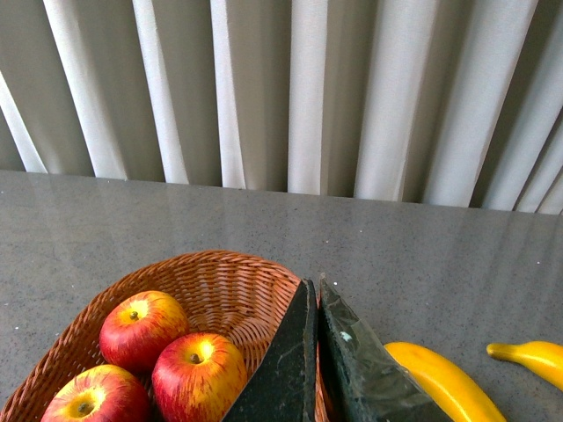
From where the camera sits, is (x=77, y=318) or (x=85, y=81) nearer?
(x=77, y=318)

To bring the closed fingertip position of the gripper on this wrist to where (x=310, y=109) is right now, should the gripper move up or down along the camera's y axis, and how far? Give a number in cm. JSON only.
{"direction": "up", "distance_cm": 19.5}

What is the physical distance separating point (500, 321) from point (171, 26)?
2.001 ft

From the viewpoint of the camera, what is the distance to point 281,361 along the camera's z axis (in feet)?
0.219

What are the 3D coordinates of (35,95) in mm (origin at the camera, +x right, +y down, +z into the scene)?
(-453, -222, 640)

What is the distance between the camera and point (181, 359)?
26.5cm

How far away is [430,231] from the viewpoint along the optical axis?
1.885 ft

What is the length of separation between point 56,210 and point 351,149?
0.540m

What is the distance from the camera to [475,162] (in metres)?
0.589

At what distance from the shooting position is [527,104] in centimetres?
54.5

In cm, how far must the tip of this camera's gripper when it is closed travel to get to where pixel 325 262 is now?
40.4

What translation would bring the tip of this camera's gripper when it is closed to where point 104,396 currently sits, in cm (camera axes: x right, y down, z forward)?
(-13.5, 10.8, 14.6)

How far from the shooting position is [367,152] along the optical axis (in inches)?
24.60

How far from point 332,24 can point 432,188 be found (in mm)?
343

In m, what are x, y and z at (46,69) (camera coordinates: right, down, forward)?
(-0.425, -0.265, 0.628)

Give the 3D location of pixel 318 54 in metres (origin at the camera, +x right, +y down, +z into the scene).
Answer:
(0.055, -0.239, 0.520)

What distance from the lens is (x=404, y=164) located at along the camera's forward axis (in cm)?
61.1

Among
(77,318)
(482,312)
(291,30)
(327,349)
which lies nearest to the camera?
(327,349)

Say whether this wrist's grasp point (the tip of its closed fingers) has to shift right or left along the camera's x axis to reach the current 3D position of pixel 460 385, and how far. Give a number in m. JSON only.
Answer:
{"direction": "right", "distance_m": 0.146}

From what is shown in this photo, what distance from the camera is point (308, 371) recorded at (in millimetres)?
65

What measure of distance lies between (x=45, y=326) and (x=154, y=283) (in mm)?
143

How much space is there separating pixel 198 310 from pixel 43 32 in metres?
0.564

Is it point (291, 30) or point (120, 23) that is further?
point (120, 23)

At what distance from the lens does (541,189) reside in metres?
0.603

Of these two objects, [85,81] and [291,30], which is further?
[85,81]

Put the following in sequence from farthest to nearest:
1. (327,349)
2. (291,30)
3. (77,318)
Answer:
(291,30) > (77,318) > (327,349)

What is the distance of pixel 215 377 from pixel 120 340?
0.092 m
